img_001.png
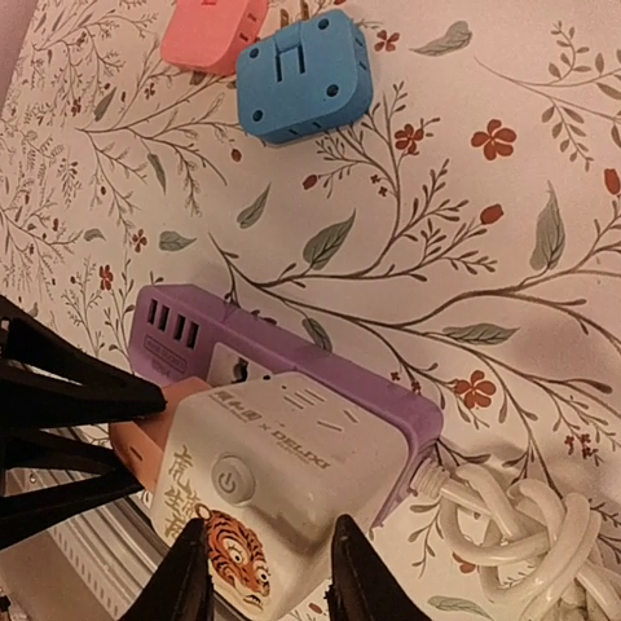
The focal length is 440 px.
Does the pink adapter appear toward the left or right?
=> left
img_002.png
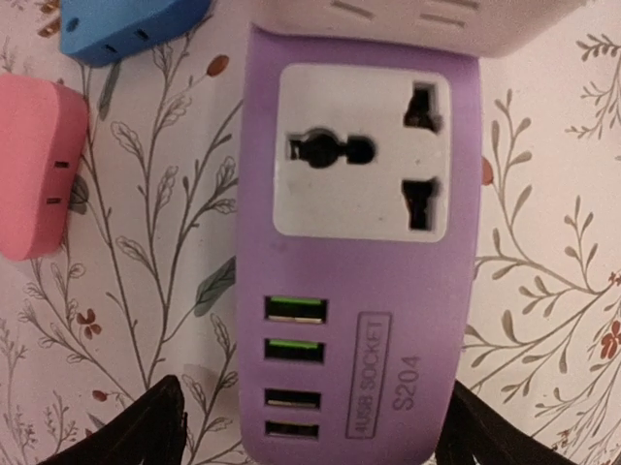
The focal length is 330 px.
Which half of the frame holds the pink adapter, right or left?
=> left
